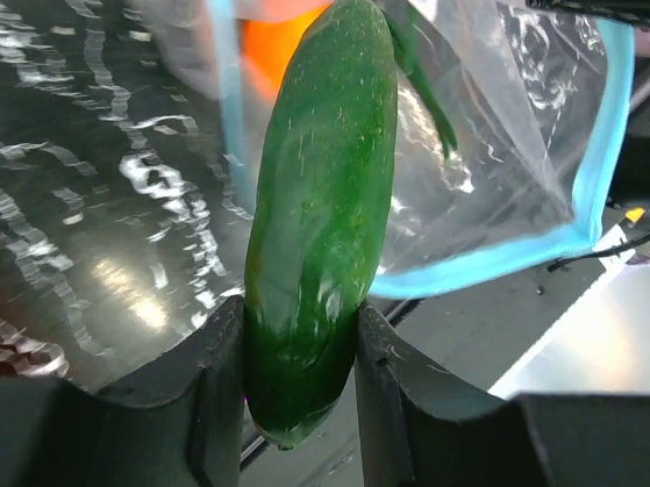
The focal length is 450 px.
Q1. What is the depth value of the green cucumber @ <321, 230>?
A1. 11.8 centimeters

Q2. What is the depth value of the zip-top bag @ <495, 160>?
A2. 39.9 centimeters

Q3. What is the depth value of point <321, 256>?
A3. 11.7 centimeters

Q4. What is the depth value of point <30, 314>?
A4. 31.8 centimeters

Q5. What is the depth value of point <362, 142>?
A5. 12.3 centimeters

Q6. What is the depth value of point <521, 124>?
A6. 39.7 centimeters

